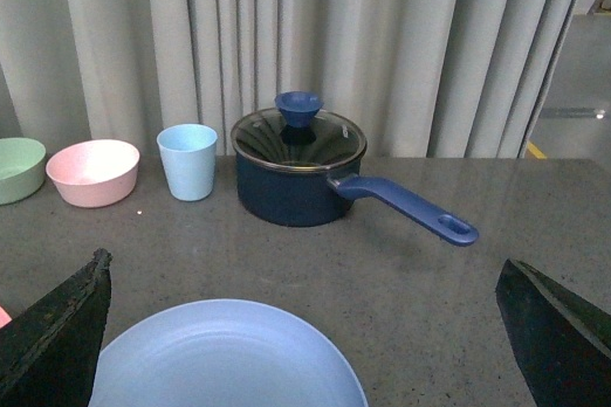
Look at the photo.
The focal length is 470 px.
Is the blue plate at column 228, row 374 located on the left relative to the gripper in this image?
Yes
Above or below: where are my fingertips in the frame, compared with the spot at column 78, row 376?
Above
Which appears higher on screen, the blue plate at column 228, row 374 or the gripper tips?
The gripper tips
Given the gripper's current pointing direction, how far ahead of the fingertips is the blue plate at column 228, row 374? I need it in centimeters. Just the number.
17.4
